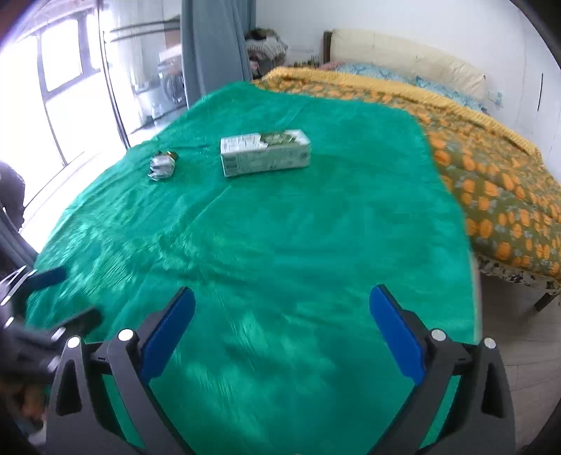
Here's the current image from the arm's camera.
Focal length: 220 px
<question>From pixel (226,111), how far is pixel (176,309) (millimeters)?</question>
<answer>593</answer>
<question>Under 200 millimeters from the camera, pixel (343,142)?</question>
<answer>no</answer>
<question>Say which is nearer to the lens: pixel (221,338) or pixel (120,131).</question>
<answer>pixel (221,338)</answer>
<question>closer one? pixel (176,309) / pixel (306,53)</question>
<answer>pixel (176,309)</answer>
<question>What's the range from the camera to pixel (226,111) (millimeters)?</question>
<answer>531</answer>
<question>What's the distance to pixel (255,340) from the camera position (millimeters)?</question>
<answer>138</answer>
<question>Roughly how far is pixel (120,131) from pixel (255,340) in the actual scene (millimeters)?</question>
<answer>1739</answer>
